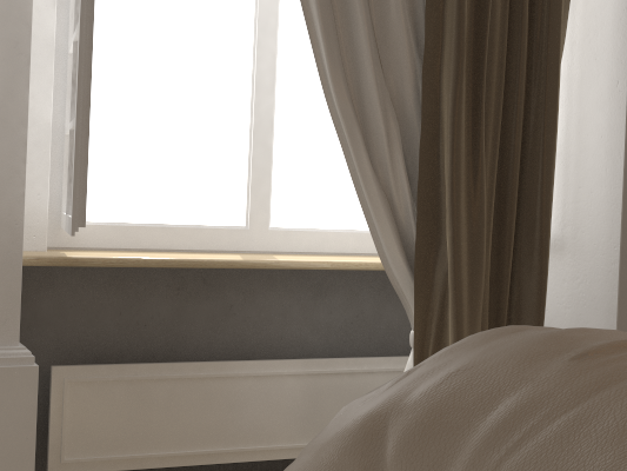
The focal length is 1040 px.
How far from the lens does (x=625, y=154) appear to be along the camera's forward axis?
329 centimetres

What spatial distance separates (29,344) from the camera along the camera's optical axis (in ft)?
11.1

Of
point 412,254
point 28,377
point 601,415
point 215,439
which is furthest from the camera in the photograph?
point 215,439

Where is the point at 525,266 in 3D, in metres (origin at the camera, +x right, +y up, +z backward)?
(0.66, -0.10, -3.26)

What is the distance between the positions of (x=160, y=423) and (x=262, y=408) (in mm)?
373

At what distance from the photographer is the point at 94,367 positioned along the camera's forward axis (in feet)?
11.1

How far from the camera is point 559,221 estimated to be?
11.7ft

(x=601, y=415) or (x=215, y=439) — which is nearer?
(x=601, y=415)

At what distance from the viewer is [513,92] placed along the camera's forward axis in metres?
3.23

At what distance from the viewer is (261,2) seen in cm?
381

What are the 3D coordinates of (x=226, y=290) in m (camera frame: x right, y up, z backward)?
(-0.31, -0.19, -3.69)

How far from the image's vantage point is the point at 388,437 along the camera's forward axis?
0.87m

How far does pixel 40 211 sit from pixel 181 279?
543 mm

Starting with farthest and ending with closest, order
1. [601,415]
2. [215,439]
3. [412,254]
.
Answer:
[215,439], [412,254], [601,415]

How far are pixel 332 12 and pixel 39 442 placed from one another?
1685 millimetres

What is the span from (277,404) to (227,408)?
186 mm

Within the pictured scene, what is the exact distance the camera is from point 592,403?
76 cm

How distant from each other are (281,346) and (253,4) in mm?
1259

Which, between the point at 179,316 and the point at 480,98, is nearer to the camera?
the point at 480,98

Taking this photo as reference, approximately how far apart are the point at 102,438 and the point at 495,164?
60.6 inches

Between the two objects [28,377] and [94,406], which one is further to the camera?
[94,406]

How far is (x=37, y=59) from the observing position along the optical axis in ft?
11.0

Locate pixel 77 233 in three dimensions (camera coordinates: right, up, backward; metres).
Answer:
(-0.81, 0.01, -3.55)
